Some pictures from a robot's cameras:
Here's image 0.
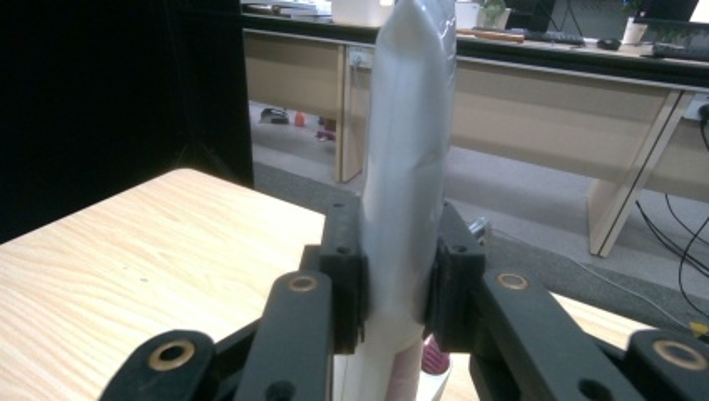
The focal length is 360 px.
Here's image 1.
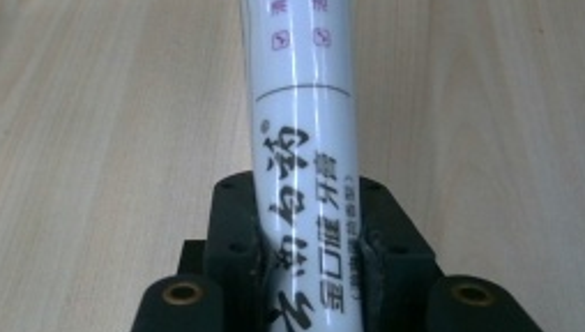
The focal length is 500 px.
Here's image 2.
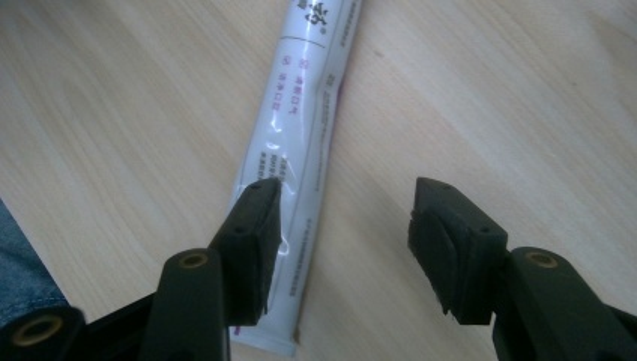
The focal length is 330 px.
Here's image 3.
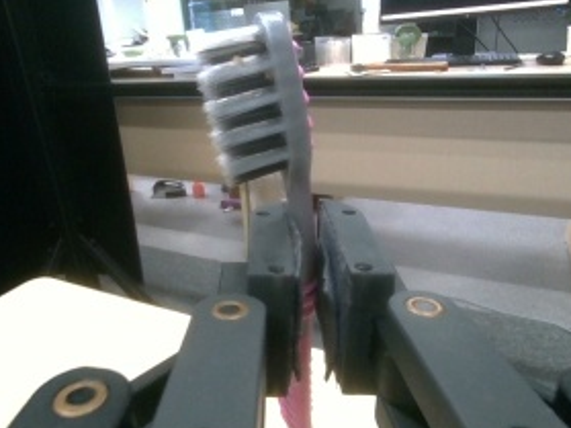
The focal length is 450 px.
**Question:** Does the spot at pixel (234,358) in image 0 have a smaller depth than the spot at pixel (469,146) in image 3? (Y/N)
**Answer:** Y

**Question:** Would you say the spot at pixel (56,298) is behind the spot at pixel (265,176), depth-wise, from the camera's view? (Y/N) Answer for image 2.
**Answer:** Y

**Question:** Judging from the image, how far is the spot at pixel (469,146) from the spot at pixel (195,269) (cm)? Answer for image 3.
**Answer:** 114 centimetres

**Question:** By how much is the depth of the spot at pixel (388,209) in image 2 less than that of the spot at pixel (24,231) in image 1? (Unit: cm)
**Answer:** 3 centimetres

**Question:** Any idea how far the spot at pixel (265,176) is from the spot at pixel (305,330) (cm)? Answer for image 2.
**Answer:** 7 centimetres

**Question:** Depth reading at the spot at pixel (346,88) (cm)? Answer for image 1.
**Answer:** 9 centimetres

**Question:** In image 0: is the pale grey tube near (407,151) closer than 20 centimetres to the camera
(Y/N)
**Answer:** Y

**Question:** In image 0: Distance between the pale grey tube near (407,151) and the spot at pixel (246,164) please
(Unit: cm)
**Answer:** 146 centimetres

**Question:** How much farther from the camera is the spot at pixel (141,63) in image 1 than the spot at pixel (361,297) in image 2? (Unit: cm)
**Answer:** 6 centimetres

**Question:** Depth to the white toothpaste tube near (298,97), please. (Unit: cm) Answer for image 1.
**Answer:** 9 centimetres

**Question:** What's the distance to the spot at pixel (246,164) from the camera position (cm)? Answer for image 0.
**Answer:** 146 centimetres

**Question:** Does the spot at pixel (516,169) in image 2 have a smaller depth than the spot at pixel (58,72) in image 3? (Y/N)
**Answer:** Y

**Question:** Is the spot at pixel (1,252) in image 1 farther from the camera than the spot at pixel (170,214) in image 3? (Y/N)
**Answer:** N

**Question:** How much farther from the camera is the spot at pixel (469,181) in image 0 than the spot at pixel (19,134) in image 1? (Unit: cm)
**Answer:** 184 centimetres

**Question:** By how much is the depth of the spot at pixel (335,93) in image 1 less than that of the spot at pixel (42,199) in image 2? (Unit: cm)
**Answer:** 8 centimetres

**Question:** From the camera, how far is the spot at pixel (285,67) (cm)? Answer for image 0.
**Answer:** 176 centimetres

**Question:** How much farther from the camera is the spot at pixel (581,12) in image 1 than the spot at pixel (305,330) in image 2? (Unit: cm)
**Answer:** 5 centimetres

